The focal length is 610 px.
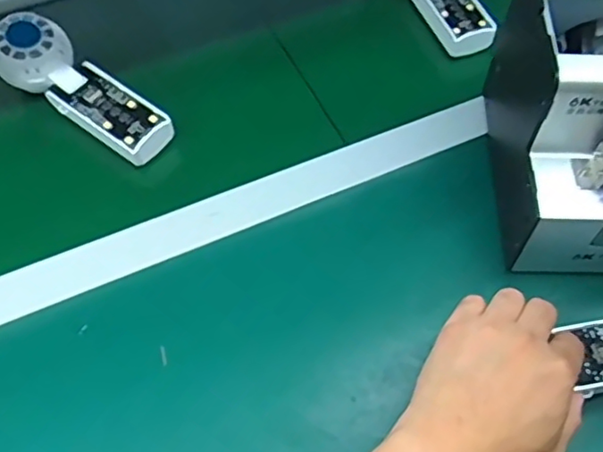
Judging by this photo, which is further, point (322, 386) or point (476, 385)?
point (322, 386)

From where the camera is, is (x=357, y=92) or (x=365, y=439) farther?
(x=357, y=92)

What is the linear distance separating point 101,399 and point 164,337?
0.057 meters

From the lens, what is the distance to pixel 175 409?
418mm

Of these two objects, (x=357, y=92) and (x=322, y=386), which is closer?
(x=322, y=386)

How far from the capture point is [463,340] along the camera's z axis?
1.141 feet

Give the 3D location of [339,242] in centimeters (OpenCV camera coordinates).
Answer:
(2.9, 1.2, 45.6)

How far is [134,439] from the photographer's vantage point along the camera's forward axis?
16.09 inches

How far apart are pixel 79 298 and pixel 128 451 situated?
0.373 feet

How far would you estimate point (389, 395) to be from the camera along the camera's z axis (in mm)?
413

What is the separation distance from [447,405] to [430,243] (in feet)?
0.565

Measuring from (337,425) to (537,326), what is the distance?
148 mm

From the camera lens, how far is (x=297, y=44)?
70.9 centimetres

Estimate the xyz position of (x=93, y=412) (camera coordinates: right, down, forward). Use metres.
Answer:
(-0.138, 0.125, 0.416)

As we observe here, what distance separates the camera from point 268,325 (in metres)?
0.432

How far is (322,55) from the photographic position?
2.296ft

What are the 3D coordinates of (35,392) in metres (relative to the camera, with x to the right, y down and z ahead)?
(-0.178, 0.112, 0.421)

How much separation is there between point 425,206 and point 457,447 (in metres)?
0.217

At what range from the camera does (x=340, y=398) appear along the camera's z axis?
41.2 cm

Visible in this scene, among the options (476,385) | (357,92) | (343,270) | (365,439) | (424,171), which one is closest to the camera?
(476,385)

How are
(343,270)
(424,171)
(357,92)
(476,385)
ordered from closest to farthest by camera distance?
(476,385), (343,270), (424,171), (357,92)

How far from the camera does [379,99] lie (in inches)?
27.09

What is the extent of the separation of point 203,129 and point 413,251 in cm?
29.2
